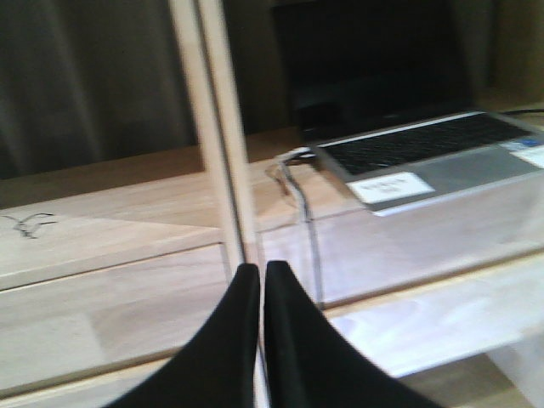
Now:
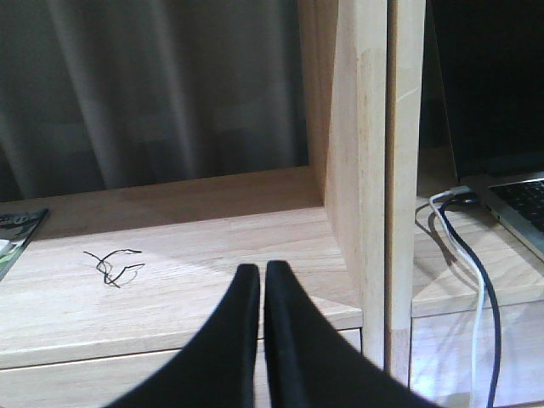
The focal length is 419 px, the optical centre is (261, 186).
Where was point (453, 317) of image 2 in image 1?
[286, 230]
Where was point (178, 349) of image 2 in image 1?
[87, 272]
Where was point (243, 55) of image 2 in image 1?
[136, 56]
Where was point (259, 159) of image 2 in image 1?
[159, 144]
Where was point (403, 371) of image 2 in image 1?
hidden
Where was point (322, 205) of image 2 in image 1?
[204, 170]
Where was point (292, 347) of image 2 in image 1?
on the gripper
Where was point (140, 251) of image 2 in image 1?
[52, 214]
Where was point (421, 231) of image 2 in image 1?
[269, 179]
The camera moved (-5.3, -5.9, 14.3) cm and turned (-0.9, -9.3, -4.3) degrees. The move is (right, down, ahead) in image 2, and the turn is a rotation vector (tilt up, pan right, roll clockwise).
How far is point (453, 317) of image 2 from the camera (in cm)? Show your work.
Same point in image 1: (286, 230)
Lens distortion: small
With the camera's turn undone = (286, 230) rotated by (0.9, 9.3, 4.3) degrees = (352, 229)
Parallax in x = 352 - 453 = -101 px
Pixels from centre = 352 - 261 = 91 px
Depth = (focal length × move right - pixels from centre × move ahead) / parallax = (419 × (-5.3) - 91 × 14.3) / (-101) = (-2220.7 - 1301.3) / (-101) = -3522 / (-101) = 34.9 cm
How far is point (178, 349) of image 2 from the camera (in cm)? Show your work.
Same point in image 1: (87, 272)
Lens distortion: small
With the camera's turn undone = (87, 272) rotated by (0.9, 9.3, 4.3) degrees = (157, 251)
Parallax in y = 251 - 349 = -98 px
Pixels from centre = 251 - 186 = 65 px
Depth = (focal length × move down - pixels from centre × move ahead) / parallax = (419 × (-5.9) - 65 × 14.3) / (-98) = (-2472.1 - 929.5) / (-98) = -3401.6 / (-98) = 34.7 cm
